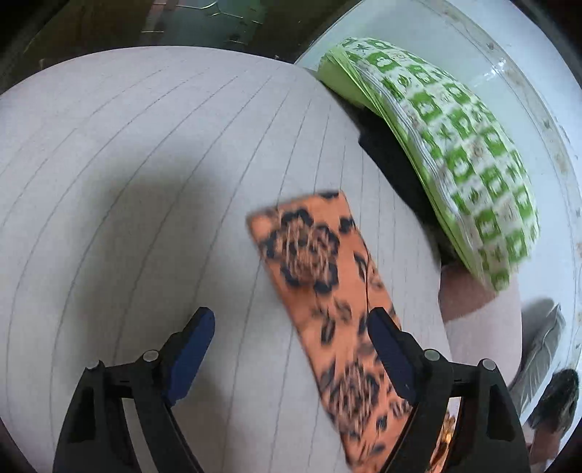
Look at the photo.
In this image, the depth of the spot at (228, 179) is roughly 14.0cm.
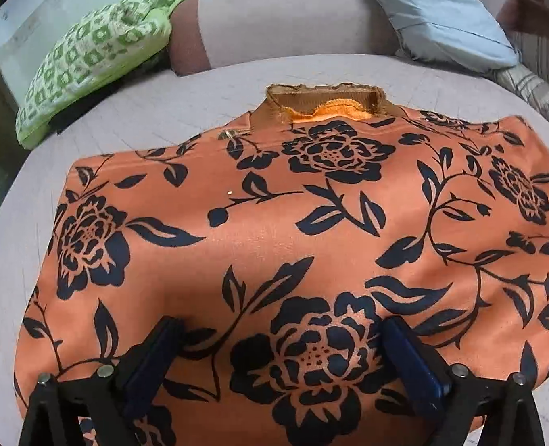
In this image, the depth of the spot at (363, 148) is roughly 15.7cm.
